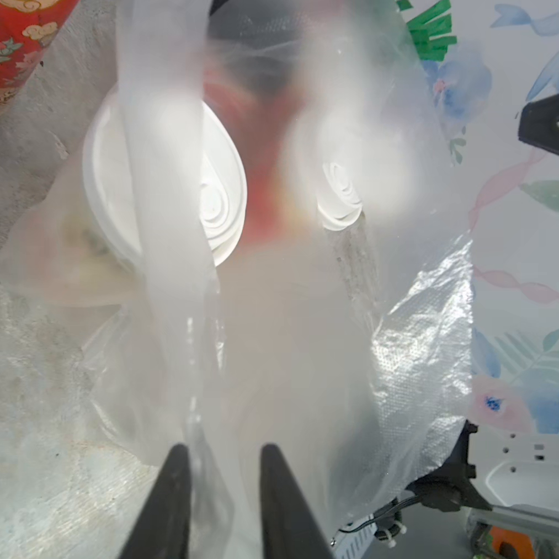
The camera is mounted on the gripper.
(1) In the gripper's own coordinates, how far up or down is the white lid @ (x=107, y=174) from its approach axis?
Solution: Move 1.7 inches up.
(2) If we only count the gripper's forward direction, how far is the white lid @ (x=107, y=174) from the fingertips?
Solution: The white lid @ (x=107, y=174) is 3.5 inches ahead.
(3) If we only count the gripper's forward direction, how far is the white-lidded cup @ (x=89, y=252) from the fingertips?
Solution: Approximately 3.8 inches.
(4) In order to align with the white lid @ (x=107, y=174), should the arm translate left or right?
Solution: Left, I think.
